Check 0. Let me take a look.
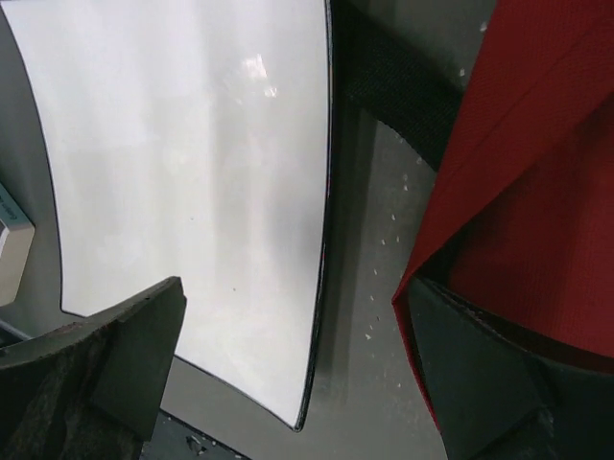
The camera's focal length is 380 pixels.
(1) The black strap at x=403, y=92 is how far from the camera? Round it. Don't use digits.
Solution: fifteen centimetres
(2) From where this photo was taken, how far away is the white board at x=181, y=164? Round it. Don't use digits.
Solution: twenty centimetres
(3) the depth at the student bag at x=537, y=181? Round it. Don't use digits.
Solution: twelve centimetres
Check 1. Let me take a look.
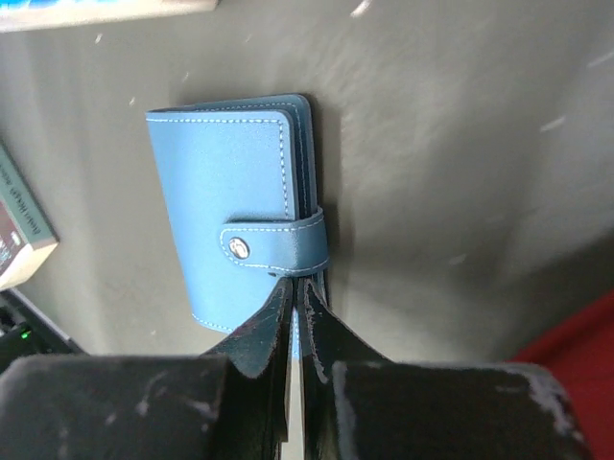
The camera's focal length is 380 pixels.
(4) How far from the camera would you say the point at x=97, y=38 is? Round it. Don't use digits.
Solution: nineteen centimetres
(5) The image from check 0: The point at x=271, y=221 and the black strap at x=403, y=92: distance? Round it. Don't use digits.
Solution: eight centimetres
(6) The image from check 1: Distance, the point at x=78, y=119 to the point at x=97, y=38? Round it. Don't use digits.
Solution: six centimetres
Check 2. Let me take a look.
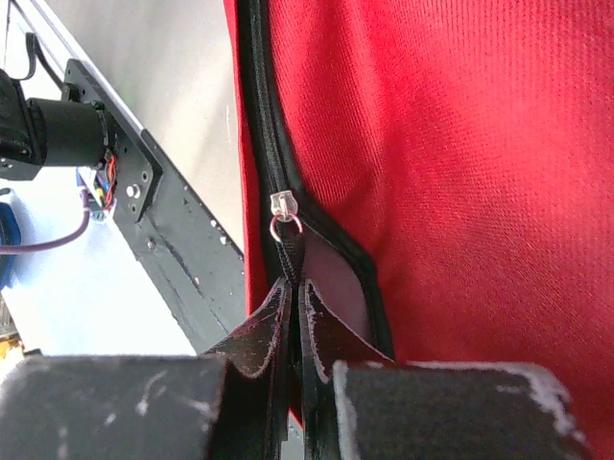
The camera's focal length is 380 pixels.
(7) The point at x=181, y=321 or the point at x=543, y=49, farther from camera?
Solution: the point at x=181, y=321
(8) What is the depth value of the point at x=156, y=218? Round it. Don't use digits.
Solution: thirty-five centimetres
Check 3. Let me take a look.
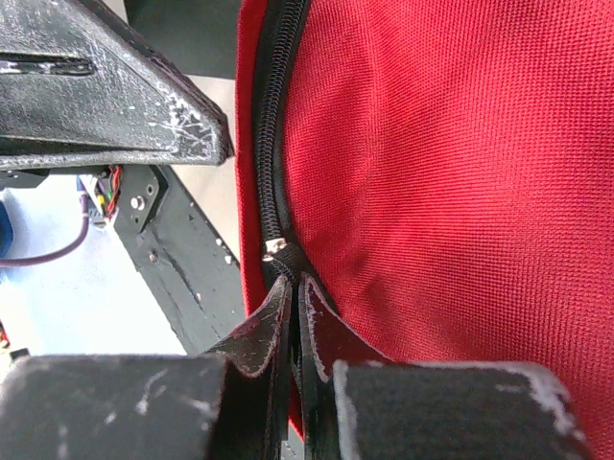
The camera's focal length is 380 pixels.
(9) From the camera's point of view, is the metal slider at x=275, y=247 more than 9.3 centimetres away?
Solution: yes
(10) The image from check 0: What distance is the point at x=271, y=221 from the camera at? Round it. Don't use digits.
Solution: eighteen centimetres
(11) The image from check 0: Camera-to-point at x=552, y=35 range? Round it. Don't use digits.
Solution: ten centimetres
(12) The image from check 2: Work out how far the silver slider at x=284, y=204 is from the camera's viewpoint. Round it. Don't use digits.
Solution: fifteen centimetres
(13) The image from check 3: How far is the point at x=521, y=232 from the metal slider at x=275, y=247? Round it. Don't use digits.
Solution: nine centimetres
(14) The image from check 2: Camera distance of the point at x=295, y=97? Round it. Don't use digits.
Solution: fifteen centimetres
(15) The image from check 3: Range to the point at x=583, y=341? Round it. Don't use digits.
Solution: twelve centimetres
